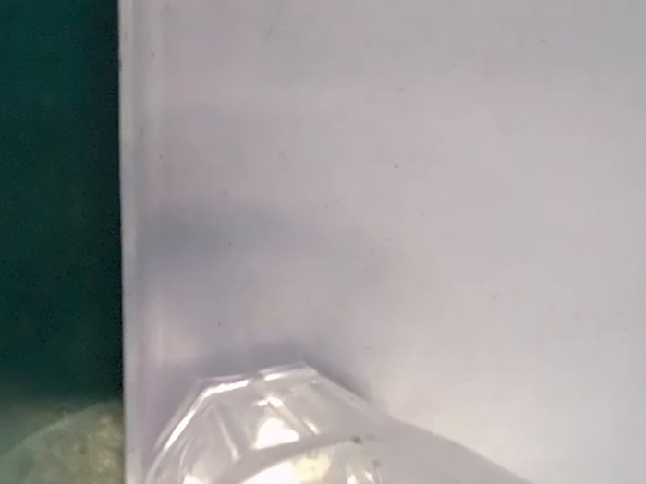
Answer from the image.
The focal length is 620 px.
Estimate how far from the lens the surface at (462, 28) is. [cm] 15.6 cm
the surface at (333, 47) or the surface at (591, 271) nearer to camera The surface at (333, 47)
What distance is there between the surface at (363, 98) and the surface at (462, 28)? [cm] 2.5 cm
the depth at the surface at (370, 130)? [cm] 15.3 cm
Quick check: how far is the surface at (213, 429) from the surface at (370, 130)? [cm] 7.5 cm
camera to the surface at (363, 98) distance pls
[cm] 15.1 cm
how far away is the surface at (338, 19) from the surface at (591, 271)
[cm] 8.3 cm
